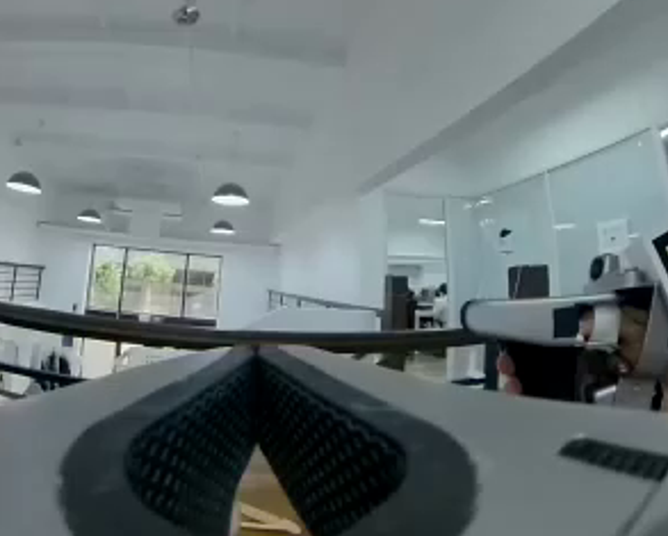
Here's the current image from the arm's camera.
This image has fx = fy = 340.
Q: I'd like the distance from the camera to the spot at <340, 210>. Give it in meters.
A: 4.640
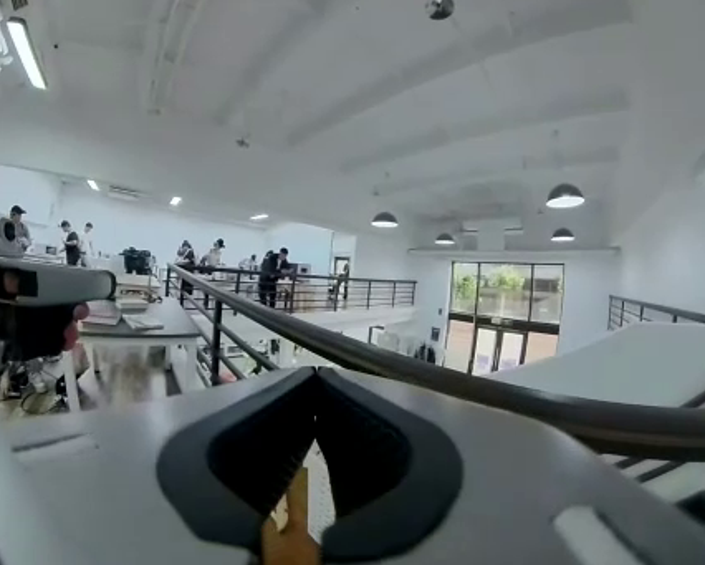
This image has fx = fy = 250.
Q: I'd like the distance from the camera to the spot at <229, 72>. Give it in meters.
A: 2.288
